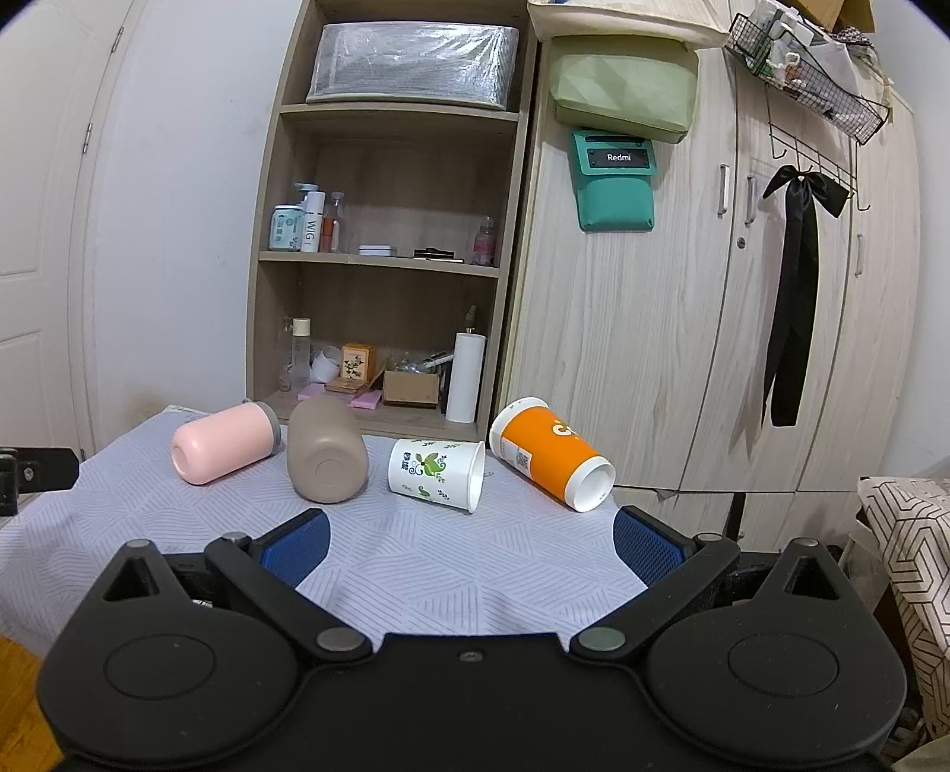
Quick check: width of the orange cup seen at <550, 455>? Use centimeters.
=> 7.0 centimeters
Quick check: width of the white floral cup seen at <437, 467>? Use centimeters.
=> 5.7 centimeters
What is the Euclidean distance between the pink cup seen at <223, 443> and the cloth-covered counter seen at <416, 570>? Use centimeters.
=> 22.1 centimeters
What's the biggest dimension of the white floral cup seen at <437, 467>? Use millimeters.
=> 88 millimeters
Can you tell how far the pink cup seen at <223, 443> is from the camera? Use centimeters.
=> 37.2 centimeters
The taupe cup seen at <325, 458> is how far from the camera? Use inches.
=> 14.3 inches
